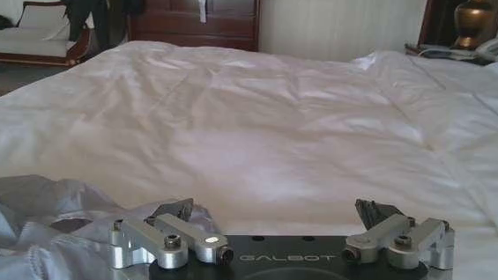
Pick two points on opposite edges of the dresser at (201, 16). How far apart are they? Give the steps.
Actual span ≈ 100.7 cm
Edge pixels: (143, 12), (259, 20)
Span in pixels = √((259 - 143)² + (20 - 12)²) = 116 px
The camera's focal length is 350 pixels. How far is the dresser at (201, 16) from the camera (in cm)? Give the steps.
Distance = focal length × actual span / span in pixels = 350 × 100.7 / 116 = 303.8 cm
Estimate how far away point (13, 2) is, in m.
3.473
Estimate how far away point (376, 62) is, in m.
1.478
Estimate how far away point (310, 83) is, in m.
1.155
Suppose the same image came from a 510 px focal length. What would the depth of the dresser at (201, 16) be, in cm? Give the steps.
Distance = focal length × actual span / span in pixels = 510 × 100.7 / 116 = 442.7 cm
